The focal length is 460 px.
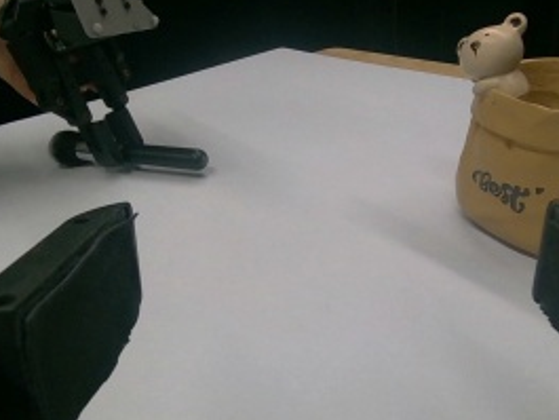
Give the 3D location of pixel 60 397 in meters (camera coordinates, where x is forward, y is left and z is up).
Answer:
(0.066, 0.031, -0.026)

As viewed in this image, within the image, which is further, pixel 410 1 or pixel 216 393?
pixel 410 1

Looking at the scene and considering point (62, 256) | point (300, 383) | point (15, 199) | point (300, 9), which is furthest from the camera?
point (300, 9)

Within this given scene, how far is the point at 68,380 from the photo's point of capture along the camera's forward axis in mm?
68

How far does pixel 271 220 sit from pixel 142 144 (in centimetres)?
16.0

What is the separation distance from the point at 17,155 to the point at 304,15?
1077 millimetres

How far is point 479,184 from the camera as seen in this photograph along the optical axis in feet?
0.74

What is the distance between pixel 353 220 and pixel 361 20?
1.46 m

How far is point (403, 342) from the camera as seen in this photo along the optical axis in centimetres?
18.8

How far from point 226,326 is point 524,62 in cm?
19.6

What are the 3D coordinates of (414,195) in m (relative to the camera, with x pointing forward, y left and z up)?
(0.285, -0.085, 0.009)

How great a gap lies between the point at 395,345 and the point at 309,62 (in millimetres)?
496

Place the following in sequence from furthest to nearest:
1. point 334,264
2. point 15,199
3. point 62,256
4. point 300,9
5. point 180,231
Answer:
point 300,9 → point 15,199 → point 180,231 → point 334,264 → point 62,256

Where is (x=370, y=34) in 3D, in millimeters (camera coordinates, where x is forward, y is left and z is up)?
(1581, -322, 618)

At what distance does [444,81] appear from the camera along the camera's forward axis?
47.1 cm

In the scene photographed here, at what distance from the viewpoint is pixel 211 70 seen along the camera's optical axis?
641 millimetres

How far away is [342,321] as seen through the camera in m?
0.20

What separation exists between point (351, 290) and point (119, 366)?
108 mm

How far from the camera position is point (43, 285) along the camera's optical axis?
64mm

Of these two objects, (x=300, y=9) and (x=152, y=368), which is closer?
(x=152, y=368)

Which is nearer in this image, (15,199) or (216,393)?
(216,393)

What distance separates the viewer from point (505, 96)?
0.20 meters

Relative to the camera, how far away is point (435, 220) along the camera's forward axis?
25.9cm
